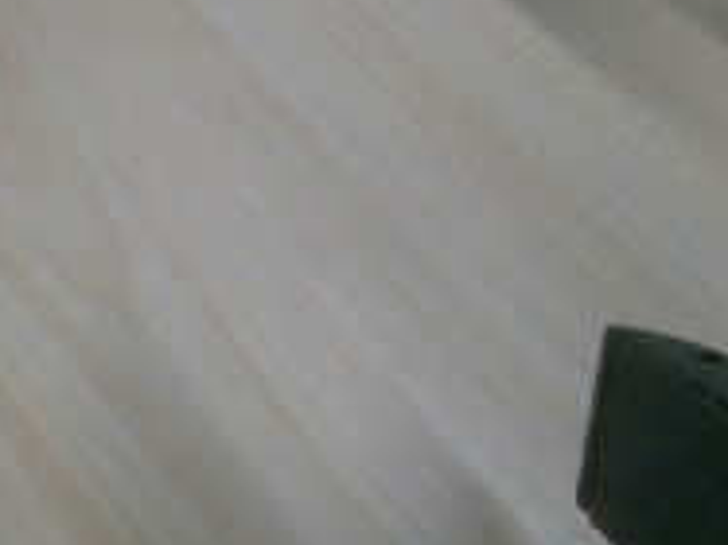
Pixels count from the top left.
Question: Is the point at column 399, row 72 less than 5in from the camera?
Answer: no

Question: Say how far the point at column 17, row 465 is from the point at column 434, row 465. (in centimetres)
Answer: About 6.4cm, straight-line.

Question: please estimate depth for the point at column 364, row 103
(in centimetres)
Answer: Somewhere near 16.2cm.

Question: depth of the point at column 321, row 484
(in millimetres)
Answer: Looks like 128mm.

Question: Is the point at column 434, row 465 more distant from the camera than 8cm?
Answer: yes

